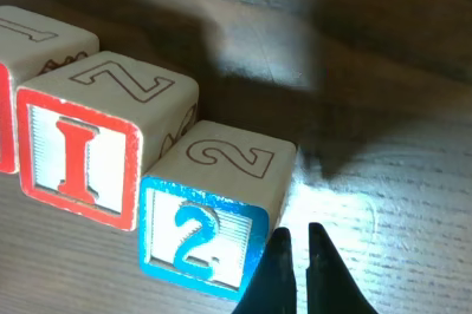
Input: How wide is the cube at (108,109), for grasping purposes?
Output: In reality, the cube at (108,109) is 1.2 inches wide.
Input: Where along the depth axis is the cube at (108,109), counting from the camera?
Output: The photo places the cube at (108,109) at a depth of 3.1 inches.
